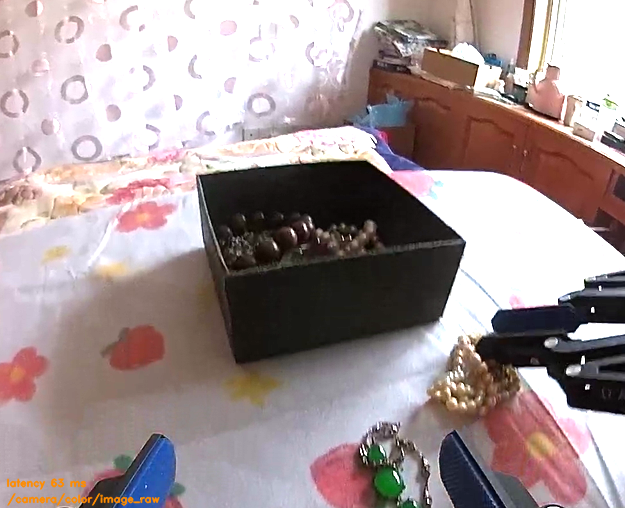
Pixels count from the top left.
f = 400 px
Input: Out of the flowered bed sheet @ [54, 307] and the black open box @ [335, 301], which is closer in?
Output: That would be the black open box.
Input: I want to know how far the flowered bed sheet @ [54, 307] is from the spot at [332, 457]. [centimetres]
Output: I'd say 20.6 cm.
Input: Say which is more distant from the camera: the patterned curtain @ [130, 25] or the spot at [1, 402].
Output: The patterned curtain @ [130, 25] is further.
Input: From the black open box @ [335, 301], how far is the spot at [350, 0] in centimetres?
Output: I'd say 223.2 cm.
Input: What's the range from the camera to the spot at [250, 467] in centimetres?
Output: Roughly 14.5 cm.
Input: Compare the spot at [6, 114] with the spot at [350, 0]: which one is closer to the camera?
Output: Closer: the spot at [6, 114]
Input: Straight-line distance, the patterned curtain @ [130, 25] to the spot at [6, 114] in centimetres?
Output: About 73.6 cm, straight-line.
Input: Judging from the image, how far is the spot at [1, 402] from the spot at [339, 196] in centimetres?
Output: My estimate is 26.8 cm.
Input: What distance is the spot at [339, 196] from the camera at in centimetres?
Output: It's about 30.0 cm away.
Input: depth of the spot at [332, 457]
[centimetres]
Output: Approximately 15.2 cm.
